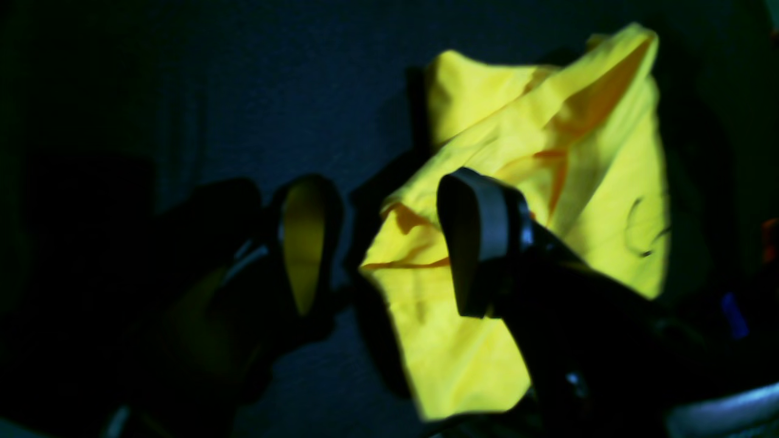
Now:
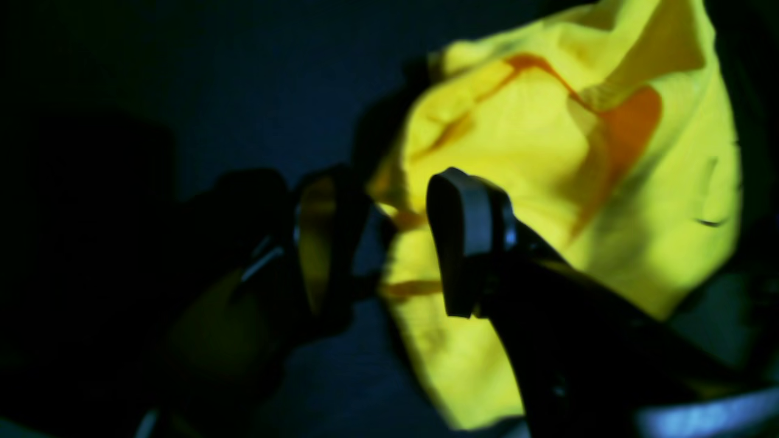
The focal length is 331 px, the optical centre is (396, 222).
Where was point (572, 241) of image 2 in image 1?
hidden
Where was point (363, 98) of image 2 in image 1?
[365, 74]
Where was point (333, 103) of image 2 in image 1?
[339, 70]
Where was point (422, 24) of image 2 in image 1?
[425, 39]
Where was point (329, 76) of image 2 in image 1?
[342, 51]
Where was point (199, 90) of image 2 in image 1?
[236, 25]
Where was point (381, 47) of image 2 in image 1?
[389, 44]
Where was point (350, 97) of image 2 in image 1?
[354, 70]
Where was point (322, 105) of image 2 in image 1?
[331, 69]
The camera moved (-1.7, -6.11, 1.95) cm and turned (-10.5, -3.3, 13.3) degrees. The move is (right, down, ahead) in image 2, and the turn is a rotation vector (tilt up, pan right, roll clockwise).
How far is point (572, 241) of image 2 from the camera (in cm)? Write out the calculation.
Match in image 1: hidden, so can't triangulate
Depth ≈ 17.0 cm
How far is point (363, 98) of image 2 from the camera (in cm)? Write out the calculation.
Match in image 1: (365, 74)
Lens distortion: small
Corrected for the turn = (365, 74) rotated by (10.5, 3.3, -13.3) degrees = (338, 6)
Shift in y = 6 − 98 = -92 px
Pixels from centre = 6 − 222 = -216 px
Depth = (focal length × move down − pixels from centre × move ahead) / shift = (331 × (-6.11) − (-216) × 1.95) / (-92) = (-2022.41 − (-421.2)) / (-92) = -1601.21 / (-92) = 17.4 cm
